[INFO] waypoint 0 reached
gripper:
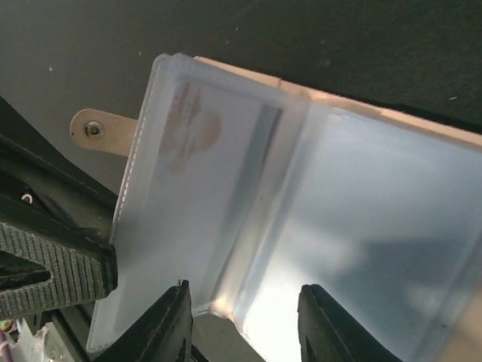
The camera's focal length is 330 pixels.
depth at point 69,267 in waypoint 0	8.4 centimetres
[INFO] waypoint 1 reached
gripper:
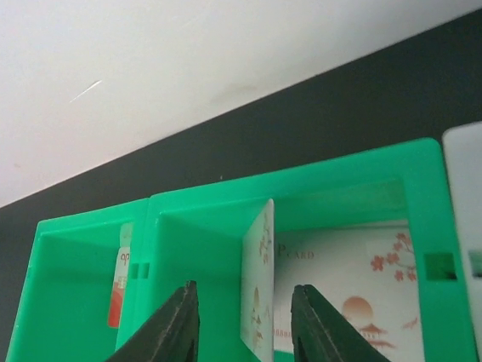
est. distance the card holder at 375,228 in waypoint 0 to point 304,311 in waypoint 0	4.0 centimetres
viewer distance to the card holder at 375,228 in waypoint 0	11.0 centimetres
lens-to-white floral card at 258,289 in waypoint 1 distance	13.3 centimetres
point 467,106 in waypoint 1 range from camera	16.0 centimetres
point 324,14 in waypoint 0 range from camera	12.7 centimetres
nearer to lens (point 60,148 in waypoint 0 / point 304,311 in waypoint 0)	point 304,311 in waypoint 0
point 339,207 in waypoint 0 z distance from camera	11.7 centimetres
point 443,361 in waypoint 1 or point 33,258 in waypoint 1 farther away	point 33,258 in waypoint 1
